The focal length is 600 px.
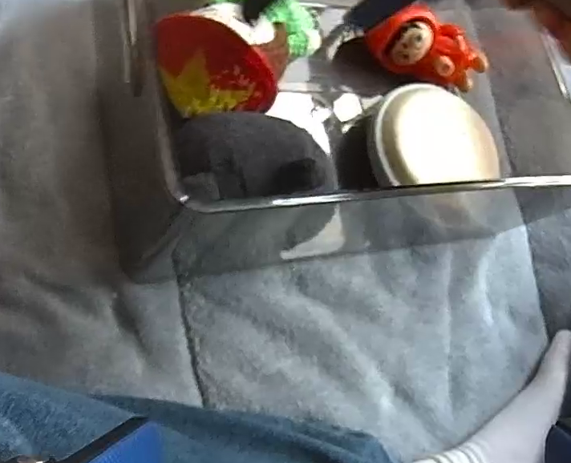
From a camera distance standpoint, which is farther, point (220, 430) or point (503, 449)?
point (503, 449)

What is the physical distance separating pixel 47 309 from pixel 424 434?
0.760 ft

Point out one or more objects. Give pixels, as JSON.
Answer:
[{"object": "clear bin", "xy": [399, 195]}]

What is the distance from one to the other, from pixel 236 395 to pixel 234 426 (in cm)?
4.7

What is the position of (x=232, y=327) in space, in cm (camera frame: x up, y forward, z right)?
(-5.1, 31.8, -2.9)

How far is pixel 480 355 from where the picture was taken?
1.243ft

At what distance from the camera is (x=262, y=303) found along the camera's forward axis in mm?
329

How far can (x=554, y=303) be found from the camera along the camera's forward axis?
41.5 centimetres

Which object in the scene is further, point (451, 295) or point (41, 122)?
point (451, 295)

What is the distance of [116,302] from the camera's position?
29.4cm

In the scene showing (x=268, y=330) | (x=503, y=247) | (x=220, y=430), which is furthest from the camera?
(x=503, y=247)

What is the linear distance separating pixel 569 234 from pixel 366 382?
0.217m

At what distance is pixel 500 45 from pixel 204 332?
0.993ft

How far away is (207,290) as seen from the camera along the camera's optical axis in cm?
31.9

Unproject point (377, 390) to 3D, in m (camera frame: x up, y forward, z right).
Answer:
(-0.094, 0.340, 0.054)

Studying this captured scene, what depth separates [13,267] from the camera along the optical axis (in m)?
0.274

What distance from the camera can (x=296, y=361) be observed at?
0.326 meters

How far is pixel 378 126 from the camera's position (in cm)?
36.2
